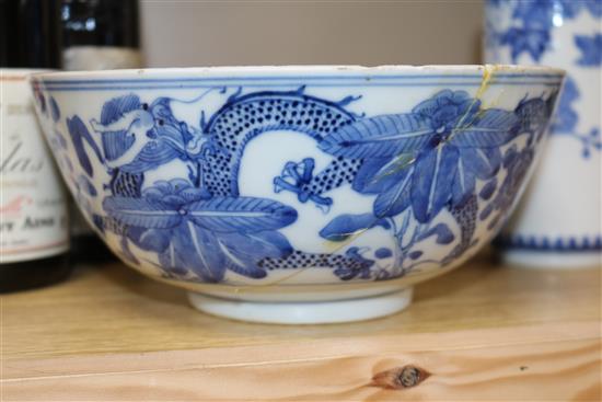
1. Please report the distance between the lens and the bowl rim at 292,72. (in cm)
Roughly 57.9 centimetres
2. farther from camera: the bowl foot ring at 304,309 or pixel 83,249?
Pixel 83,249
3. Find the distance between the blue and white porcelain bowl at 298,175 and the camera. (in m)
Roughly 0.595 metres
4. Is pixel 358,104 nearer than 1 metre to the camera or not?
Yes
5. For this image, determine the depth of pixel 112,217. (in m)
Roughly 0.644 metres
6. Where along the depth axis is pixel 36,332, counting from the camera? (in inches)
Roughly 25.4 inches
